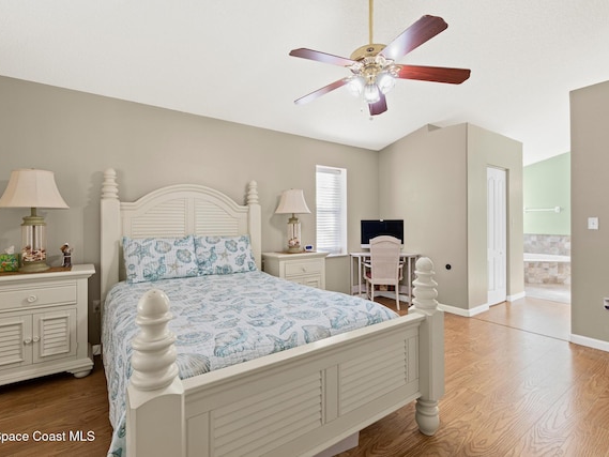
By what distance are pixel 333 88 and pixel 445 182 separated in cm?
273

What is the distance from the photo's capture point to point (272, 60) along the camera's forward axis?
272cm

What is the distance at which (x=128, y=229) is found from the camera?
2922mm

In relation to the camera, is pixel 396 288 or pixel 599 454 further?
pixel 396 288

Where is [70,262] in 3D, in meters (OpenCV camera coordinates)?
(-1.92, 0.28, 2.59)

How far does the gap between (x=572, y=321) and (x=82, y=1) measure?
15.7ft

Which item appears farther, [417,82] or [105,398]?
[417,82]

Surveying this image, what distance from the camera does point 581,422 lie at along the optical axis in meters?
1.97

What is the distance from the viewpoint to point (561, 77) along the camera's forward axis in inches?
132

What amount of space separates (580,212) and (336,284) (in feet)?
9.17

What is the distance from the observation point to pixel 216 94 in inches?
123

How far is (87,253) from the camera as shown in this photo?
2815mm

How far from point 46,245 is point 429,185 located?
435 centimetres

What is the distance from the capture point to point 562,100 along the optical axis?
12.8ft

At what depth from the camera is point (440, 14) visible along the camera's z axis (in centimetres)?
243

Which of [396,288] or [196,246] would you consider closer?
[196,246]

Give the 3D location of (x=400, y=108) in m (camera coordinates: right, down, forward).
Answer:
(1.13, -1.42, 3.91)

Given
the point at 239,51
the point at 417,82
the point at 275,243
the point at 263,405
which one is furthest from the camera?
the point at 275,243

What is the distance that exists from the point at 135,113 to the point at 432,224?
380 centimetres

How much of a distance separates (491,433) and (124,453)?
185cm

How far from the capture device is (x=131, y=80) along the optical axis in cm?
274

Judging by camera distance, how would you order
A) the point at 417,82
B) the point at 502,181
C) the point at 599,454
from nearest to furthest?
the point at 599,454, the point at 417,82, the point at 502,181

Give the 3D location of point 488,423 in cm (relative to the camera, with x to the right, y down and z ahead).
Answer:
(107, 113, 194)
